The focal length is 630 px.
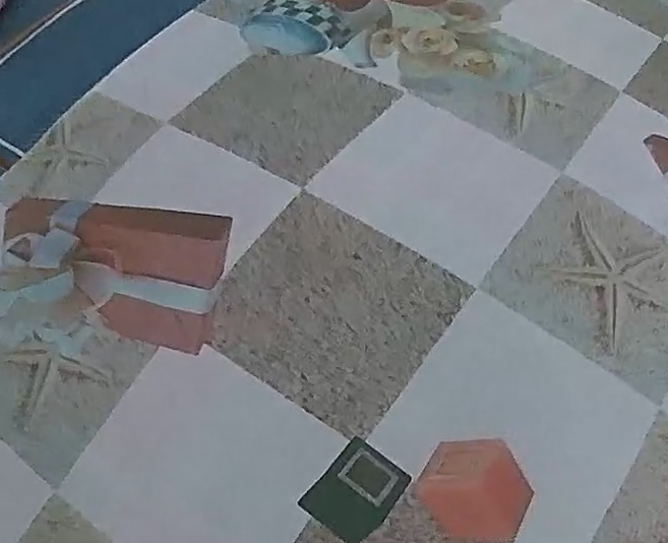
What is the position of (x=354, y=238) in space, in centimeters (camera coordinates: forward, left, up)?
(19.8, -0.6, 1.1)

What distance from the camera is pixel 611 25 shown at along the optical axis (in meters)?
0.26

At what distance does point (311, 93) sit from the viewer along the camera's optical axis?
236 mm

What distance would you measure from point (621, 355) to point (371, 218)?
0.293ft

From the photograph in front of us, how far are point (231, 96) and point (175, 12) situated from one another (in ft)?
0.25

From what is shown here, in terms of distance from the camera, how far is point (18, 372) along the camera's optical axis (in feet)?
0.59

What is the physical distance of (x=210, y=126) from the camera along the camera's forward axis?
0.754 ft

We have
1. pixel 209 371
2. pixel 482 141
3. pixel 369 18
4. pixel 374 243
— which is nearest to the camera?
pixel 209 371

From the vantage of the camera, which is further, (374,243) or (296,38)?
(296,38)

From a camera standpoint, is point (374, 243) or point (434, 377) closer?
point (434, 377)

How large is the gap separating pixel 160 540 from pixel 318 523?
1.72 inches

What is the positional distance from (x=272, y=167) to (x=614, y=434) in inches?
5.55

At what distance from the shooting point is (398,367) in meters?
0.17

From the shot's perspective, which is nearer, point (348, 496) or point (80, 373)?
point (348, 496)

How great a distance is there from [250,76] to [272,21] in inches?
1.56

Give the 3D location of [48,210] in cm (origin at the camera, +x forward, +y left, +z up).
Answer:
(21.5, 10.5, 2.7)

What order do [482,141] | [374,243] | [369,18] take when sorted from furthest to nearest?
[369,18] > [482,141] > [374,243]

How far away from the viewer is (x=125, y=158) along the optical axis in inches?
8.85

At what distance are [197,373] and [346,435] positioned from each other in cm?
4.7

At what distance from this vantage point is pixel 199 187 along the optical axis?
21.4 cm

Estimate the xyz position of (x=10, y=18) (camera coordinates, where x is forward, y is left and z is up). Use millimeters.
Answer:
(297, 179, 152)

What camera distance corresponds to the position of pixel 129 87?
0.25m

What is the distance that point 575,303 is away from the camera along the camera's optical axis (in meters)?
0.18
